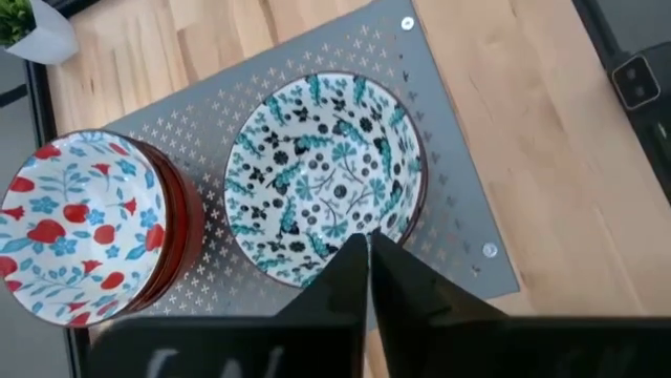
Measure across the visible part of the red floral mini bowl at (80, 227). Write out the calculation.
Actual size ≈ 12.1 cm
Opposite edges: (37, 315), (148, 145)
Size in the image = √((148 − 37)² + (315 − 145)²) = 203 px
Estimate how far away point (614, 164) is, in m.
0.34
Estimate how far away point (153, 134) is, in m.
0.30
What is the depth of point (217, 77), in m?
0.29
